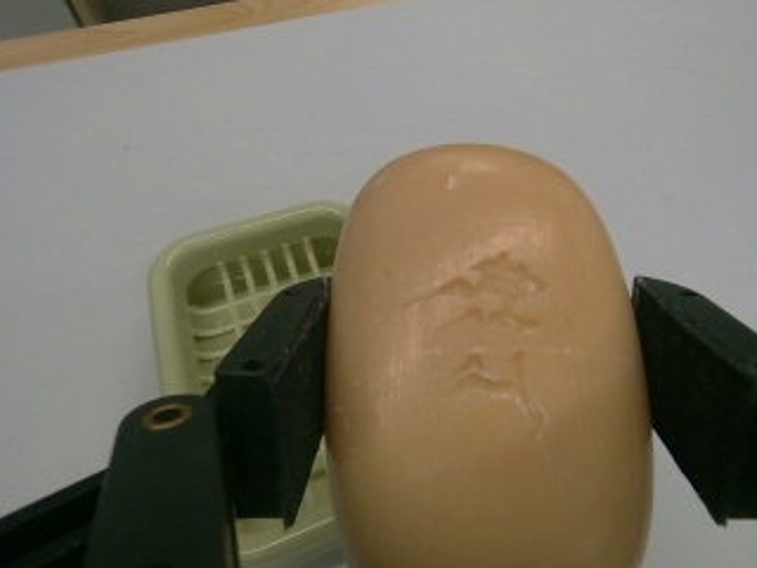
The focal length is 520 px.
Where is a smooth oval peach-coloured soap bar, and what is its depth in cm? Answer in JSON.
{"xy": [488, 427], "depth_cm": 7.4}
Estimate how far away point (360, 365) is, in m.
0.081
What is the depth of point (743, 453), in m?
0.067
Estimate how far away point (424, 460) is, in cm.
7.4
